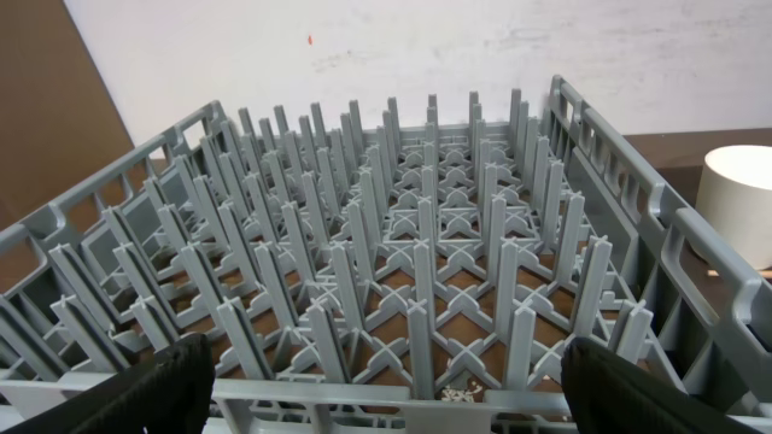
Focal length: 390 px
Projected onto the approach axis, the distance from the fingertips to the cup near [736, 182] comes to 18.9 cm.
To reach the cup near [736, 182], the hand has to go right.
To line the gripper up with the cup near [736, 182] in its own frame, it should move 24.8 cm right and 2.7 cm down.
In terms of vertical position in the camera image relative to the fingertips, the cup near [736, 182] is further up.
